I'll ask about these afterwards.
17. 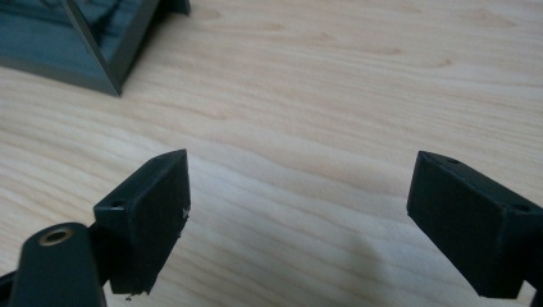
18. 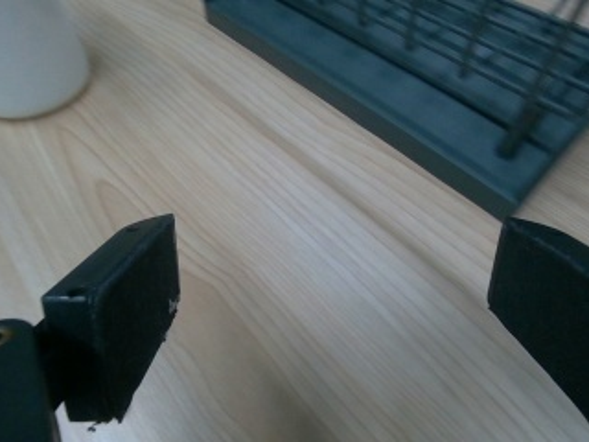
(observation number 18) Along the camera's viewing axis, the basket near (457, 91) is 188 millimetres out.
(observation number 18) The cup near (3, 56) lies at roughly 188 millimetres from the camera.
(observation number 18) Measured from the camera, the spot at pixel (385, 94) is 198 millimetres away.
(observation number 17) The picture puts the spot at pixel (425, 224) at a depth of 84 millimetres.
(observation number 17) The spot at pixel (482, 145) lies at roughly 146 millimetres from the camera.
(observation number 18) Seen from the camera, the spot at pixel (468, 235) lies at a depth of 171 millimetres.
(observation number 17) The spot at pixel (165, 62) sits 182 millimetres from the camera.
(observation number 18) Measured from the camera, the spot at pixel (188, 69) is 241 millimetres away.
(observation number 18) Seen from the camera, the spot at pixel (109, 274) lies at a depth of 66 millimetres.
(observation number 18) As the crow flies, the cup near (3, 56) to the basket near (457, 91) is 216 millimetres.
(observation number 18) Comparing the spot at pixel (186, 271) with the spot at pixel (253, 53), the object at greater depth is the spot at pixel (253, 53).
